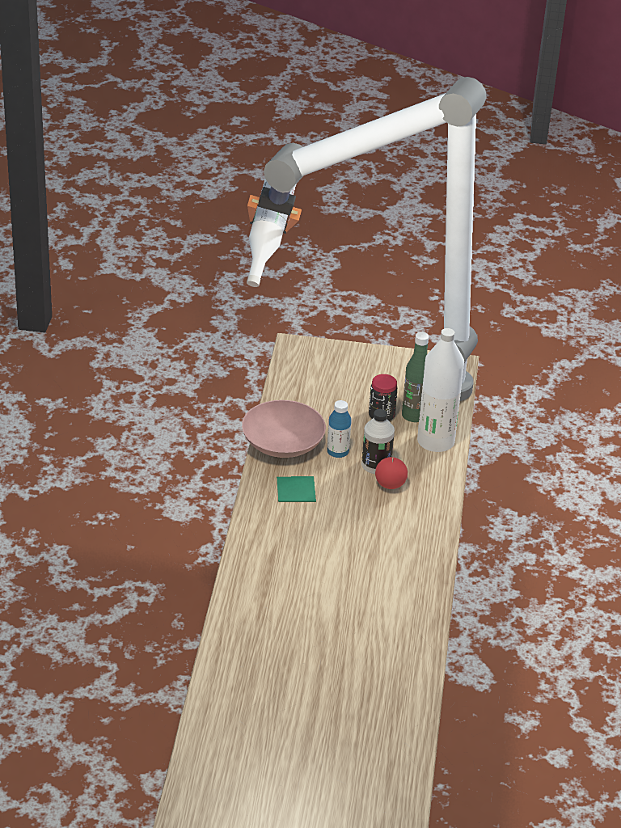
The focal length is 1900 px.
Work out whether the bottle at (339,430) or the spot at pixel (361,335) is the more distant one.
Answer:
The spot at pixel (361,335).
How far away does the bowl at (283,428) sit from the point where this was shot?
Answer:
I'd estimate 4.45 m.
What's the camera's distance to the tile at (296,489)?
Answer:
Looks like 4.28 m.
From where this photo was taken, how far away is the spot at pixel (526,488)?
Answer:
I'd estimate 5.25 m.
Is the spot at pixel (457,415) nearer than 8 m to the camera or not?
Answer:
Yes
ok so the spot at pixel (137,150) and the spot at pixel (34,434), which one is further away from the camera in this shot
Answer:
Farther: the spot at pixel (137,150)
